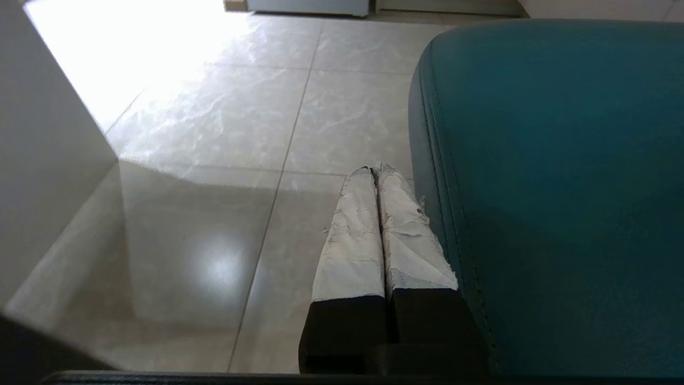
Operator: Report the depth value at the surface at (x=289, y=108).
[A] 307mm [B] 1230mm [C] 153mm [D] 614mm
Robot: [B] 1230mm
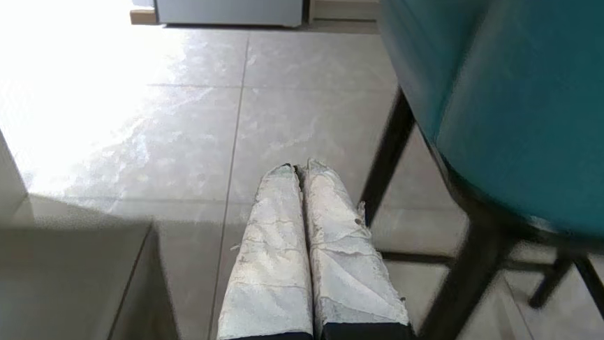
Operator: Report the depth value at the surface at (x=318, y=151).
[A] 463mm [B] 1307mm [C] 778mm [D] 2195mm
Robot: [B] 1307mm
